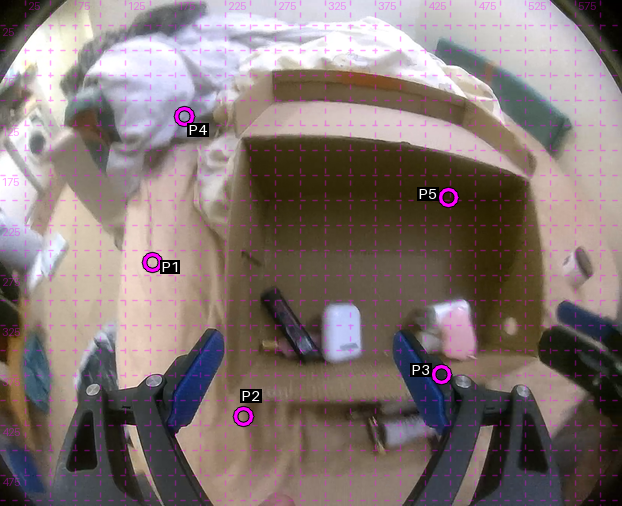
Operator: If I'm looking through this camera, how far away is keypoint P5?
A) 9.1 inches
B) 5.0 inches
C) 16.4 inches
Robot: A)
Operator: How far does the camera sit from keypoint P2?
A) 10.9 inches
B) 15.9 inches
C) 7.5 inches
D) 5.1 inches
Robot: C)
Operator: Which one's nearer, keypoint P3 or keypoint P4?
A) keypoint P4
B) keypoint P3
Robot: B)
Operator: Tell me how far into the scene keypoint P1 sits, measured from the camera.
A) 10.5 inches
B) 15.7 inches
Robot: A)
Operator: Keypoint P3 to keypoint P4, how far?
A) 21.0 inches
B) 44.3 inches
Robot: A)
